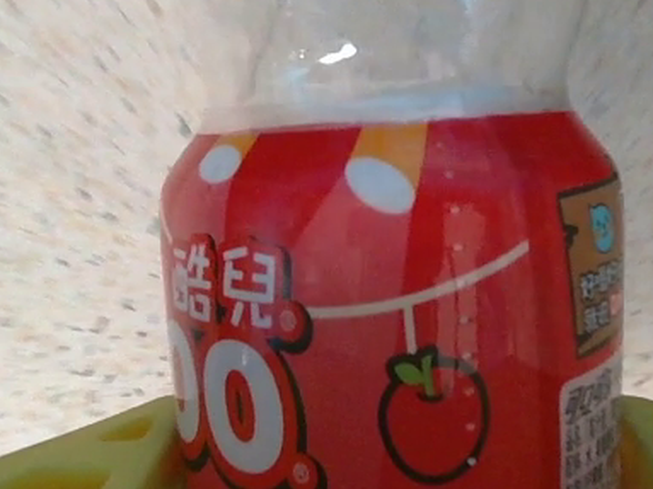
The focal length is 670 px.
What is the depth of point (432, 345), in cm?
6.3
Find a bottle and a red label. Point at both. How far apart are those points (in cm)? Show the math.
Bottle: pixel (394, 205), depth ≈ 6.4 cm
Red label: pixel (398, 293), depth ≈ 6.3 cm
Gap in the image plane ≈ 0.8 cm
Depth gap = 6.4 - 6.3 = 0.1 cm
Total distance = √(gap in the image plane² + depth gap²) = √(0.8² + 0.1²) = 0.8 cm
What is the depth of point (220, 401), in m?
0.069
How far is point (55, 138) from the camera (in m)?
0.208
